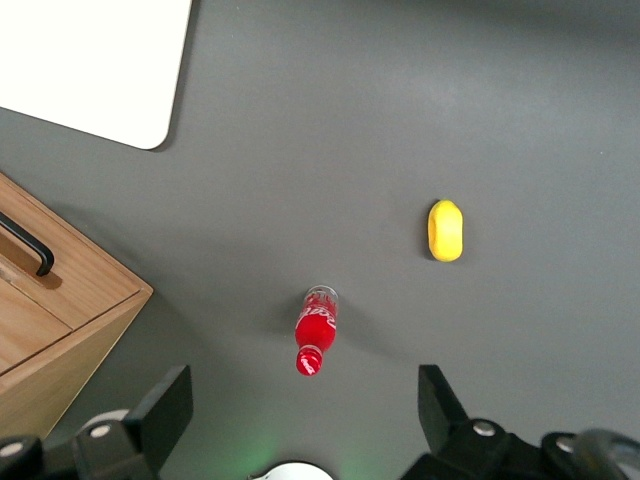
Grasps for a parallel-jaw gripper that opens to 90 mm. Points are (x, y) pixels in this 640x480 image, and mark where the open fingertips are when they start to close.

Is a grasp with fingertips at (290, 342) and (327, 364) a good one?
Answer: Yes

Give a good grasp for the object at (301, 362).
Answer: [[290, 351], [330, 351]]

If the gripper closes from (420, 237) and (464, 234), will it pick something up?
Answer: Yes

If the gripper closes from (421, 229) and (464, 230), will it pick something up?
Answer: Yes

